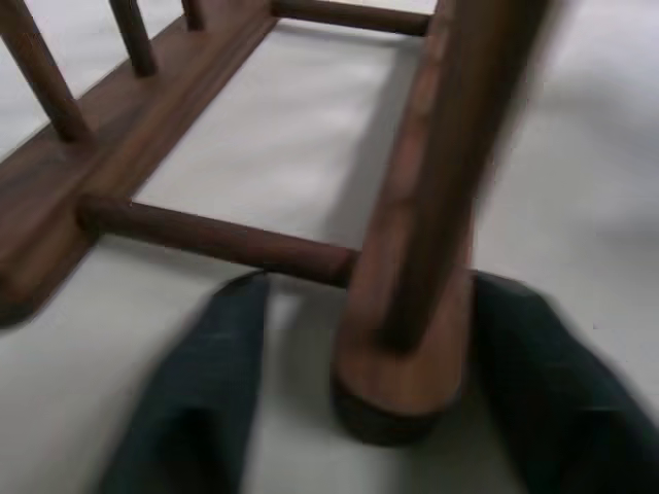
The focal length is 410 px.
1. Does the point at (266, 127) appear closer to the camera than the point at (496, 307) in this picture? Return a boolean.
False
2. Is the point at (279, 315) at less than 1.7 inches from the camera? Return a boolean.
False
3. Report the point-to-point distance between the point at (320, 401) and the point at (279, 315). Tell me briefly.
It's about 0.9 inches.
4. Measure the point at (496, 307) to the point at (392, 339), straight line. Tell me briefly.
I get 1.0 inches.
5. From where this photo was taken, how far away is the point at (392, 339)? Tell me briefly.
Close to 2.9 inches.
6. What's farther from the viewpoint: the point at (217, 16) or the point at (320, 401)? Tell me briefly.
My answer is the point at (217, 16).
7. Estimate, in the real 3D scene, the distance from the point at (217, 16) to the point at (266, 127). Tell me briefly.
Around 2.5 inches.
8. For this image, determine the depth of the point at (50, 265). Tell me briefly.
It's 4.1 inches away.
